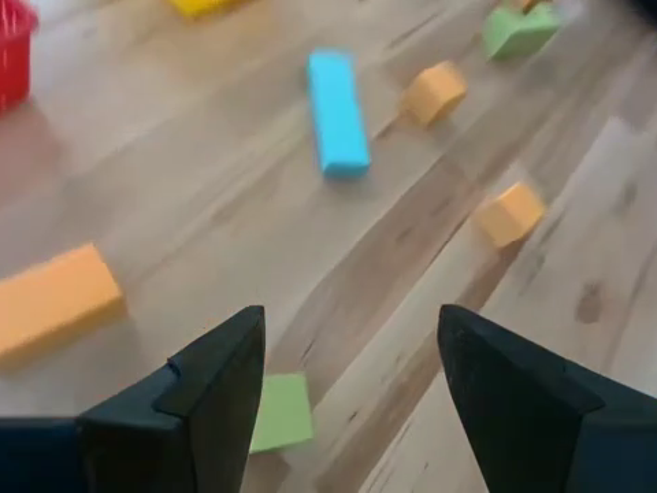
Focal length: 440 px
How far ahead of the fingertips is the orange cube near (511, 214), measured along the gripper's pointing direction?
About 18.3 cm along the axis.
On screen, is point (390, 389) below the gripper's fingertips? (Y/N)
Y.
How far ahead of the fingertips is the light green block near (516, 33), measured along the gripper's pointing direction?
About 31.4 cm along the axis.
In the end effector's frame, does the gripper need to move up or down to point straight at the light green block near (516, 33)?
Move up.
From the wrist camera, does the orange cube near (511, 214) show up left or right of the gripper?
Right!
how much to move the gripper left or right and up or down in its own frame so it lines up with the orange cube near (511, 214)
You'd move 11.5 cm right and 2.1 cm down.
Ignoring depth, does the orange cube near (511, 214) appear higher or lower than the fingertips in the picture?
The orange cube near (511, 214) is higher in the picture.
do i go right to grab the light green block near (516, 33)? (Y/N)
Y.
